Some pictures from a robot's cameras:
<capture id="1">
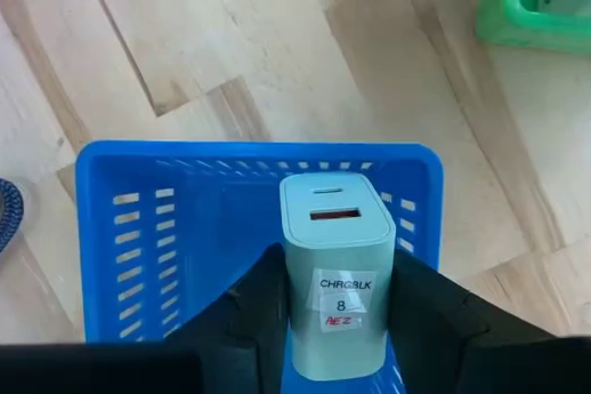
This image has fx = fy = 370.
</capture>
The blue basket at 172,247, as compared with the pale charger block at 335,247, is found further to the left in the image.
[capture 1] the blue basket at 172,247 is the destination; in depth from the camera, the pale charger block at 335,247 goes farther
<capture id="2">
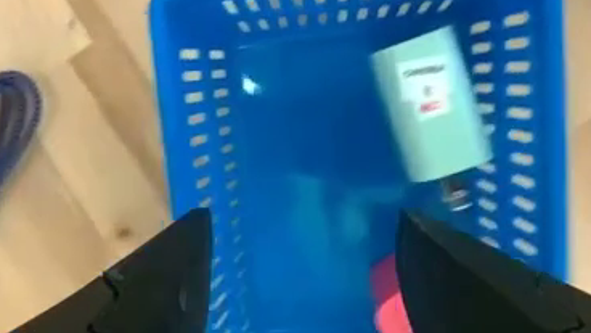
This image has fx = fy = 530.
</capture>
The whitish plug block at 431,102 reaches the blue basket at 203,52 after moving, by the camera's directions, 7.0 centimeters left, 1.8 centimeters up and 1.9 centimeters forward.
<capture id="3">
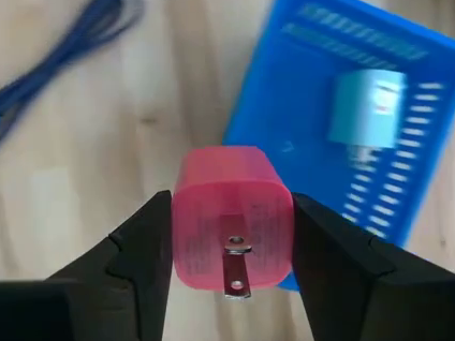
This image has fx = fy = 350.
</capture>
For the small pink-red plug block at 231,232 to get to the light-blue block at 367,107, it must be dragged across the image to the right.
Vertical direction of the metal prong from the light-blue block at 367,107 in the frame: down
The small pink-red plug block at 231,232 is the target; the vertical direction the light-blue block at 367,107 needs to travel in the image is down.
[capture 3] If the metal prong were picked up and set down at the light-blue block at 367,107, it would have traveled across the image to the right.
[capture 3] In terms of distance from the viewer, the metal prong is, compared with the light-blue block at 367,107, closer.
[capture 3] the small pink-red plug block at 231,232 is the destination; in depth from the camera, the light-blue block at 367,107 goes closer
